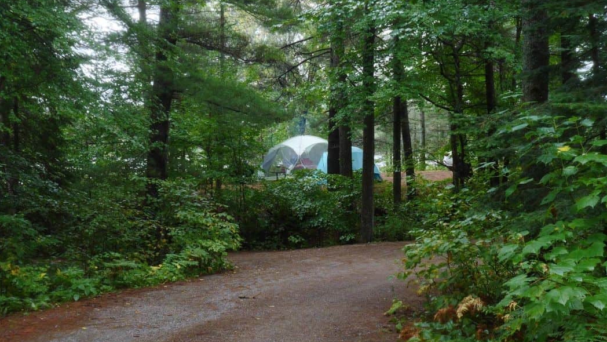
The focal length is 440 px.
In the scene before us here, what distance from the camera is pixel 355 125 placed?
11.5 m

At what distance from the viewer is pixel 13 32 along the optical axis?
20.2 ft

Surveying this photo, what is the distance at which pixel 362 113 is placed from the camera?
10.9 meters

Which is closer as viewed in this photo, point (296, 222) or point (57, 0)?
point (57, 0)

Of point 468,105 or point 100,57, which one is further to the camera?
point 468,105

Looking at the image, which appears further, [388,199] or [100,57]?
[388,199]

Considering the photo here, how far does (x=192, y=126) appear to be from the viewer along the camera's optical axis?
1389 cm

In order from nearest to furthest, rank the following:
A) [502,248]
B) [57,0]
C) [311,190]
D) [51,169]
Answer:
1. [502,248]
2. [57,0]
3. [51,169]
4. [311,190]

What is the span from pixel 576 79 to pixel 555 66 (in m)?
0.57

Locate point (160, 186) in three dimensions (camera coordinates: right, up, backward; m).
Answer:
(-3.07, -0.33, -9.31)

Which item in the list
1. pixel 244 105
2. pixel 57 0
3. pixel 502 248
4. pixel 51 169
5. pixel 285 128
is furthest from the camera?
pixel 285 128

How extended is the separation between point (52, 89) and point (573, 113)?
22.9 feet

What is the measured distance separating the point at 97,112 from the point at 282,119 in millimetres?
4708

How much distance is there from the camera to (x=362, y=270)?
26.0 ft

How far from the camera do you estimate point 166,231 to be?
8.71m

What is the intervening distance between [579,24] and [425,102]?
7.08 m

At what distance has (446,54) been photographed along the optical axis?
10818mm

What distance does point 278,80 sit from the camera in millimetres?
15124

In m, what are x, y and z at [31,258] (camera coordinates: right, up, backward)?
(-4.23, -1.35, -6.65)

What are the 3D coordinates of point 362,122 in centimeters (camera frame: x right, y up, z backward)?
(152, 126, -1153)

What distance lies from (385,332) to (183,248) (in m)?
4.61

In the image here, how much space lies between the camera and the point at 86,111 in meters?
7.11

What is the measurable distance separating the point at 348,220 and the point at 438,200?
7.02 m
